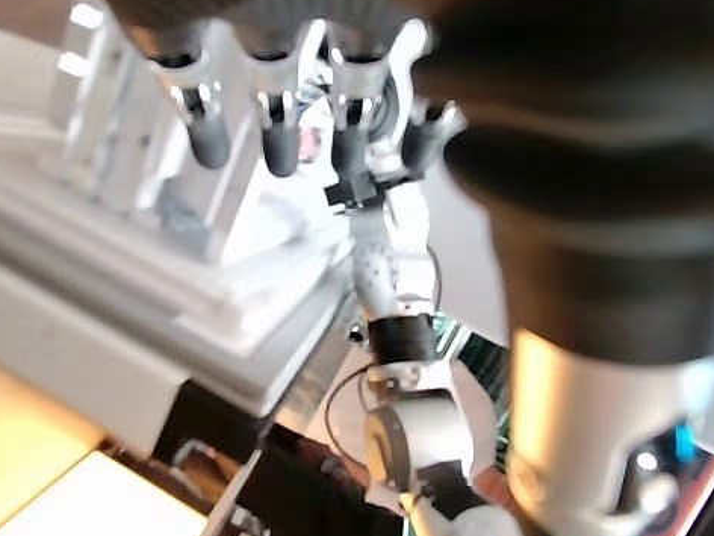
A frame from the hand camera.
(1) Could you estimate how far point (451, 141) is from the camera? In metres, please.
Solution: About 0.078 metres from the camera.
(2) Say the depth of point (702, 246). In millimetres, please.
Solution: Roughly 65 millimetres.
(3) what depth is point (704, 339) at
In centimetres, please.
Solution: Close to 7.7 centimetres.
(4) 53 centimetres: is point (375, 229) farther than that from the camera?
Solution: no
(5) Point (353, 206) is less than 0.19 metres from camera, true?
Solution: no
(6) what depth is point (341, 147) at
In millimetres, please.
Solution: About 211 millimetres from the camera.
